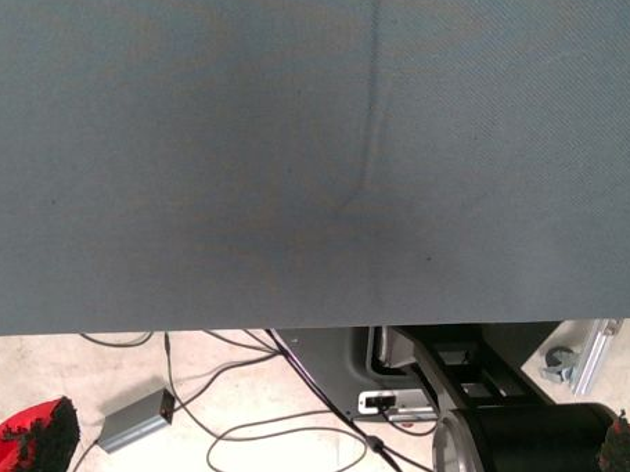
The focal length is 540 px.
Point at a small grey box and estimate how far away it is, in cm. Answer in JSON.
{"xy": [135, 421], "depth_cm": 134.5}
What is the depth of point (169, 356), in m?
1.292
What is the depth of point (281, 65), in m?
0.192
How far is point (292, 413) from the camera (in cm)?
139.2
